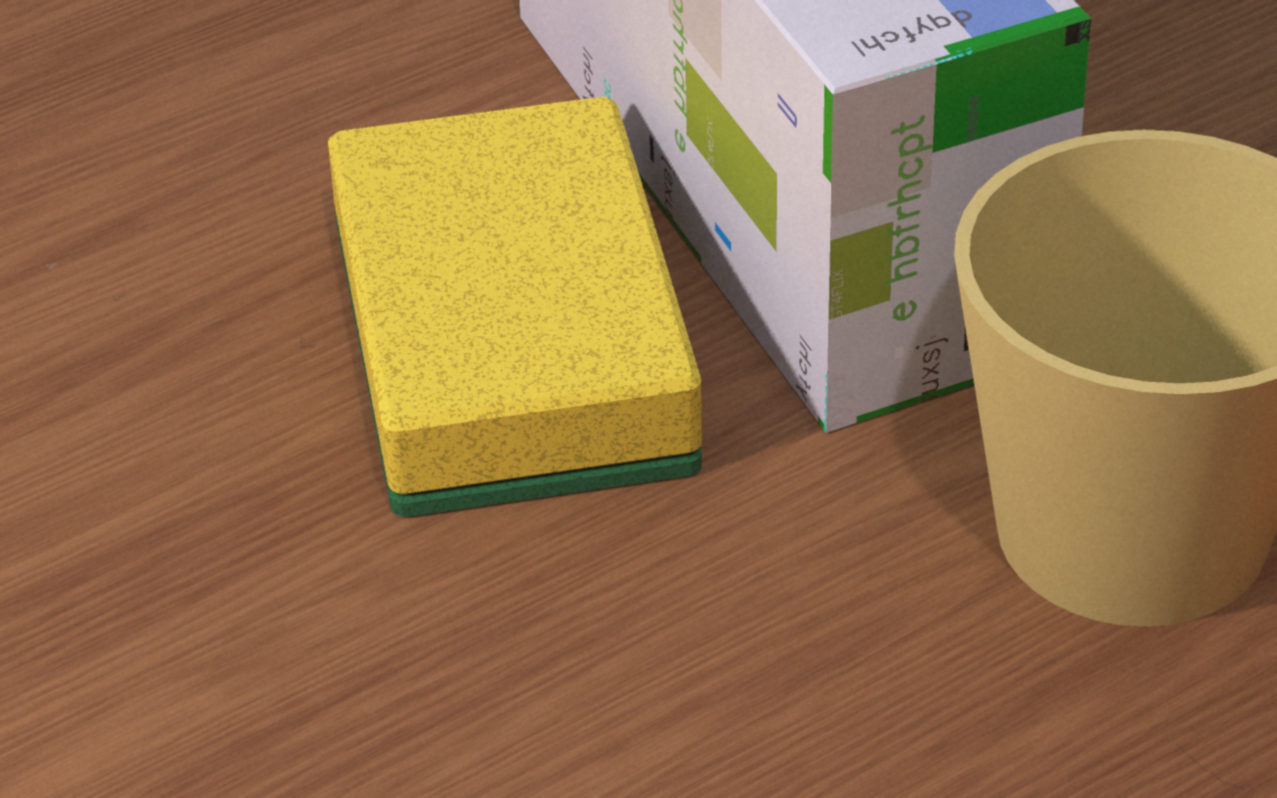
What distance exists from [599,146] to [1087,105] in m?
0.133

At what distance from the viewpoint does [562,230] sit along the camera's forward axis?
2.443 ft

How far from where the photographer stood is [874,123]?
68.1 cm

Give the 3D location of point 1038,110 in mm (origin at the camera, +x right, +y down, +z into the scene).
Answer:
(84, -61, 698)

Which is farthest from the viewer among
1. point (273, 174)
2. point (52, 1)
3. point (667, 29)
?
point (52, 1)

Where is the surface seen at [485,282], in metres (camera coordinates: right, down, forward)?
(-0.034, -0.026, 0.732)

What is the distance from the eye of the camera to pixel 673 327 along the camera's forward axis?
719mm

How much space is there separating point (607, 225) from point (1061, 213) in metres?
0.109

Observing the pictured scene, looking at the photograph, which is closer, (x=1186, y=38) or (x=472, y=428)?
(x=472, y=428)

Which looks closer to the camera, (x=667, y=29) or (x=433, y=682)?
(x=433, y=682)

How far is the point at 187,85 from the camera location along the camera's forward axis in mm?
836

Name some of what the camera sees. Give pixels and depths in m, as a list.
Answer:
- sponge (513,307): 0.725 m

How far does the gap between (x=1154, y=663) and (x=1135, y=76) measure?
0.663 ft

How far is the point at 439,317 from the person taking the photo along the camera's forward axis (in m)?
0.723

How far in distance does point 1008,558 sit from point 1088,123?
156 millimetres

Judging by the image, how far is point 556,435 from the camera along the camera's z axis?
70.8 cm

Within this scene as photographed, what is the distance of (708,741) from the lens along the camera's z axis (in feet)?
2.188

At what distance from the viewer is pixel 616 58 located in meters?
0.791
